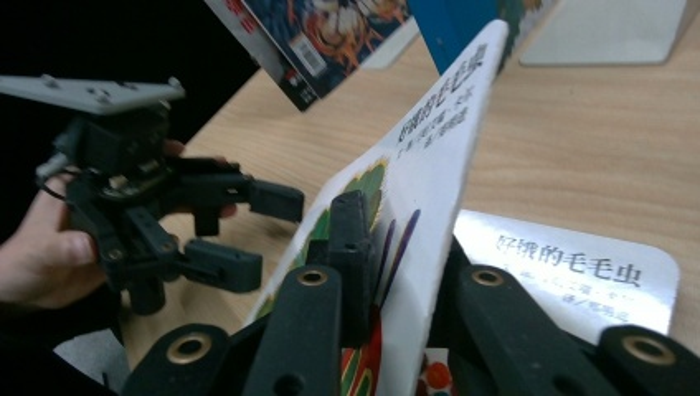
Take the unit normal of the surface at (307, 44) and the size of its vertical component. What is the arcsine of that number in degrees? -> 8
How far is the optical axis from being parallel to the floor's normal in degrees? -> 51
